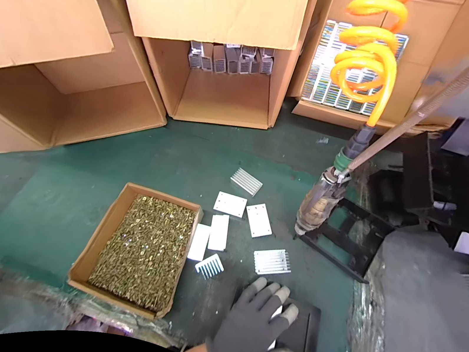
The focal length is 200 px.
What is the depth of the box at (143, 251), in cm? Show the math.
Edges: (154, 189), (114, 304)
Real size ≈ 24.7 cm
Size in pixels = √((154 − 114)² + (304 − 189)²) = 122 px
Distance = focal length × real size ÷ size in pixels = 200 × 24.7 ÷ 122 = 40.5 cm
